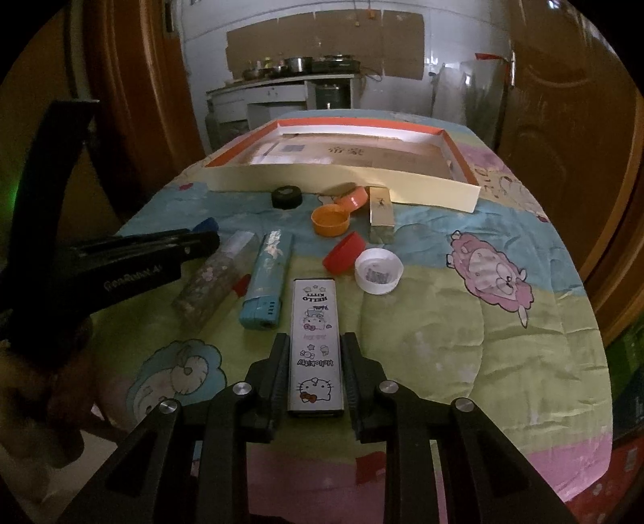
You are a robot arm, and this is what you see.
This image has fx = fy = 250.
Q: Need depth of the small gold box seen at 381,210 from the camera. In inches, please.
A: Roughly 7.3 in.
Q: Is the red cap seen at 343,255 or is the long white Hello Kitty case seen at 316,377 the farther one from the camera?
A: The red cap.
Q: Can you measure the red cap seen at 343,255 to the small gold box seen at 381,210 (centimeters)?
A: Roughly 6.3 cm.
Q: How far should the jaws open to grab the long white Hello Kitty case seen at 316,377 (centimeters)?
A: Roughly 2.3 cm.
